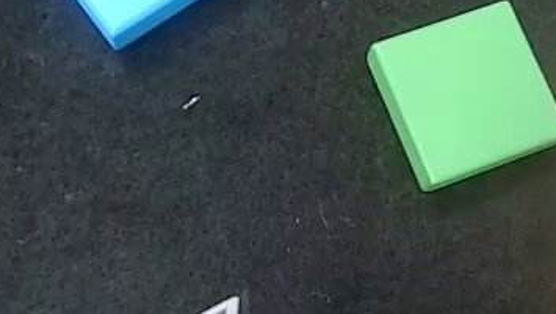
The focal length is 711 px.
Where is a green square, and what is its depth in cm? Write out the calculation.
Pixel: (466, 91)
Opposite edges: (392, 121), (538, 66)
Size in the image = sqrt((538 - 392)^2 + (121 - 66)^2) = 156 px
Actual size: about 3.5 cm
Depth = focal length * actual size / size in the image = 711 * 3.5 / 156 = 16.0 cm
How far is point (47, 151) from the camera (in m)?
0.158
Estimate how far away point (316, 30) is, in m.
0.168
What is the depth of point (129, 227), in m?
0.156
